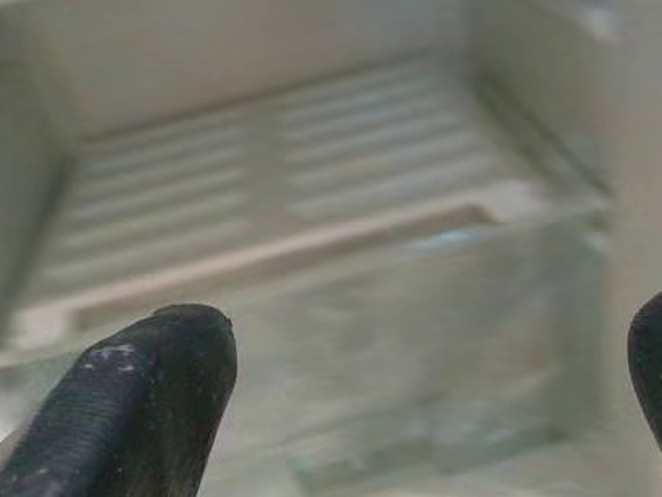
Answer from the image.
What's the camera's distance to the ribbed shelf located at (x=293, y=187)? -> about 16 inches
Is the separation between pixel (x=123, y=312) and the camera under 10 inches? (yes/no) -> no
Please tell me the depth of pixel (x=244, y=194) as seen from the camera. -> about 17 inches
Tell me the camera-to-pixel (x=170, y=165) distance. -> about 19 inches
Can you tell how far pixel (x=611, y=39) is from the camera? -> about 12 inches
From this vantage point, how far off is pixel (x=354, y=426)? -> about 18 inches
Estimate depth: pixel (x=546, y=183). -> about 15 inches
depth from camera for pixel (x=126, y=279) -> about 15 inches
